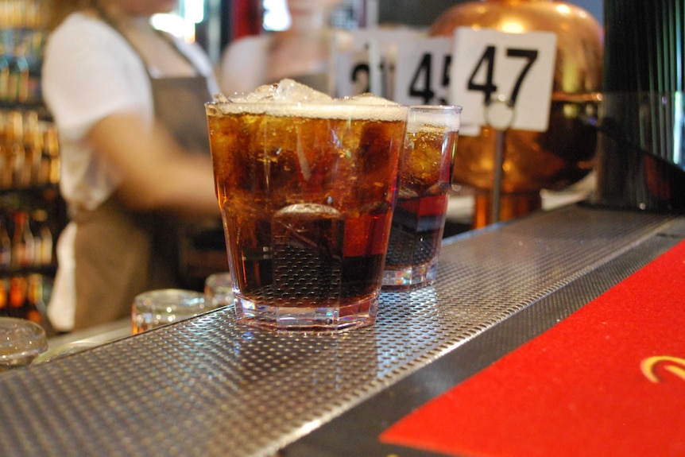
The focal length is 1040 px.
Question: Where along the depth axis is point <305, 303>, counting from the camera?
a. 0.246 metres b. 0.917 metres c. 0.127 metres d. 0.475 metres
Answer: d.

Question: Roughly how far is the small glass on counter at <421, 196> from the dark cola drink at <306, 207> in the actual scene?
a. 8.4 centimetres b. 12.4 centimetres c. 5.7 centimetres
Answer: a.

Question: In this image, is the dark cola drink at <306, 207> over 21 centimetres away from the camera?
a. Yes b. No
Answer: a.

